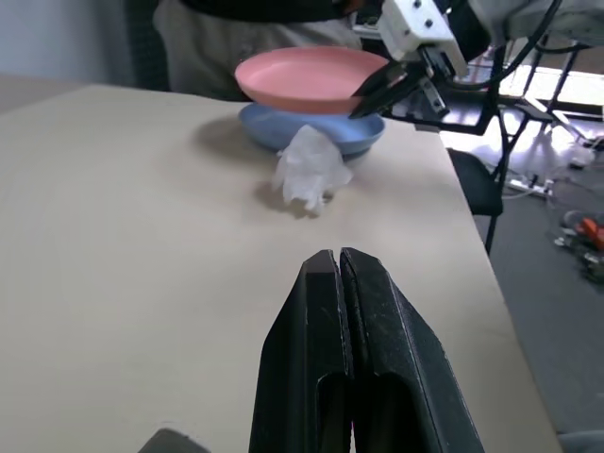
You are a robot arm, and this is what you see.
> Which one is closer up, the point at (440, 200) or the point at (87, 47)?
the point at (440, 200)
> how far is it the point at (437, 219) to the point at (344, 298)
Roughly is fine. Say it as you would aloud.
twenty-nine centimetres
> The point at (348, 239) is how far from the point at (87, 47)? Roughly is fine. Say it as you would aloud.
ninety-two centimetres
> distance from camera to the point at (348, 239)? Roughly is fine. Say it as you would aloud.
thirty-one centimetres
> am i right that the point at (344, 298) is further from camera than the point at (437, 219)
no
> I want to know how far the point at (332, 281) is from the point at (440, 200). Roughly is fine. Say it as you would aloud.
thirty-three centimetres
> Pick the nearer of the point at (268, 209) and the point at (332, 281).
the point at (332, 281)
